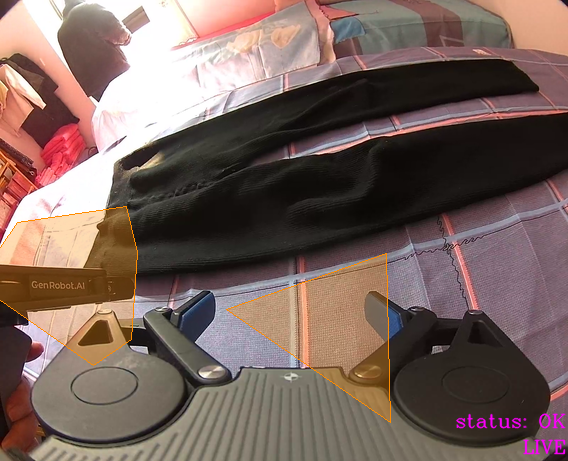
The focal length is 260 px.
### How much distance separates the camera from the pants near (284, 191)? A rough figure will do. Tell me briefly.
About 29cm.

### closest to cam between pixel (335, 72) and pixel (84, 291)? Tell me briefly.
Pixel (84, 291), it seems.

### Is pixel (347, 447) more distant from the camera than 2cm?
yep

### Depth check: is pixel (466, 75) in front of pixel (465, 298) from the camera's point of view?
nope

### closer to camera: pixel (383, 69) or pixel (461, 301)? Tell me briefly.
Pixel (461, 301) is nearer the lens.

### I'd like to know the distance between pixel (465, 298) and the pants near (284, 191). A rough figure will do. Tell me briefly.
It's about 21cm.

